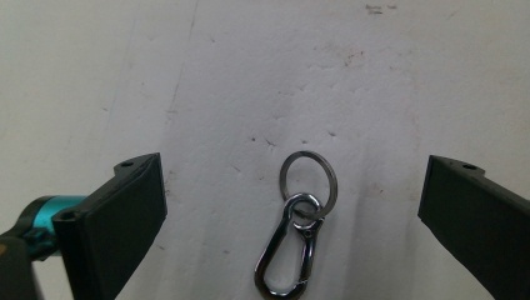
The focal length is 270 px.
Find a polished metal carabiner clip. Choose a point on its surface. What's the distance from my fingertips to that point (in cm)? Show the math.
Where the fingertips would meet: at (289, 165), depth ≈ 11.2 cm
Polished metal carabiner clip: at (308, 230), depth ≈ 11.9 cm
Ahead = object depth − fingertip depth = 11.9 − 11.2 = 0.7 cm
Right of the fingertips ≈ 0.9 cm
Down from the fingertips ≈ 2.9 cm
Distance = √(ahead² + right² + down²) = √(0.7² + 0.9² + 2.9²) = 3.1 cm
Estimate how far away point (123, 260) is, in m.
0.067
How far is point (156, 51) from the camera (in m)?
0.153
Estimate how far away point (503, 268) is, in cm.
6.2
